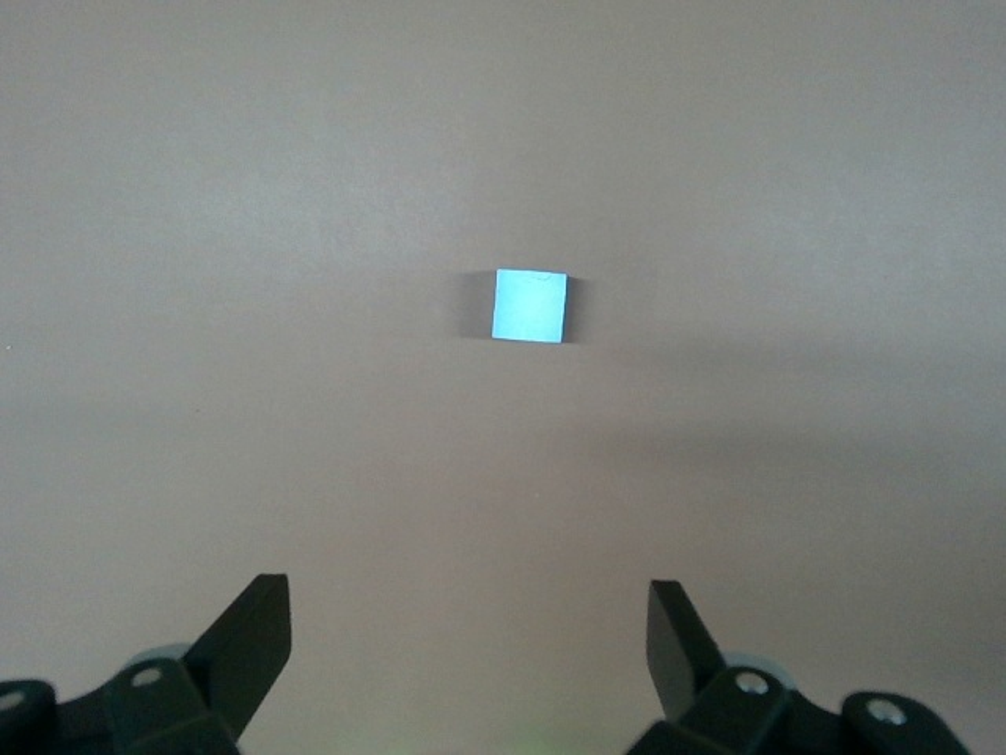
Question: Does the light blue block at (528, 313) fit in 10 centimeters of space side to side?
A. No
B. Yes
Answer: B

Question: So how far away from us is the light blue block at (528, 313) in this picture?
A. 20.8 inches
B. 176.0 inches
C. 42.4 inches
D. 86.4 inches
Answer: A

